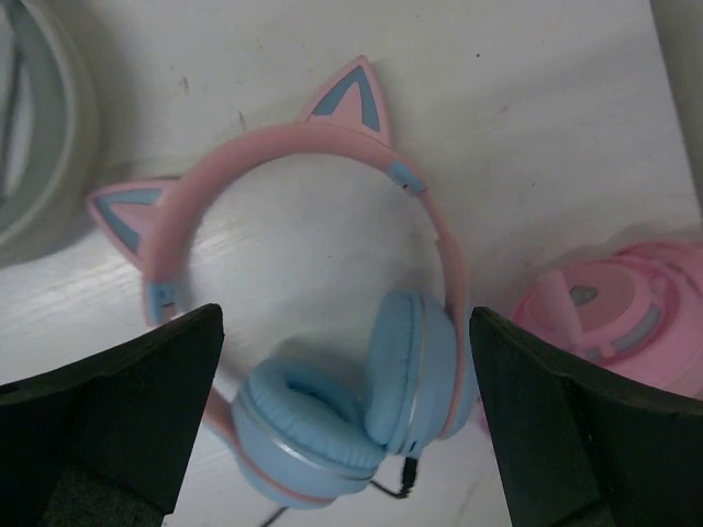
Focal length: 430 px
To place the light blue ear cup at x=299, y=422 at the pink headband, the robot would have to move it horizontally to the left in the image.
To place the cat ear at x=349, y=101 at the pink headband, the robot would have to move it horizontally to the left in the image.
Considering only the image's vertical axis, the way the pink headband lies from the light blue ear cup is up.
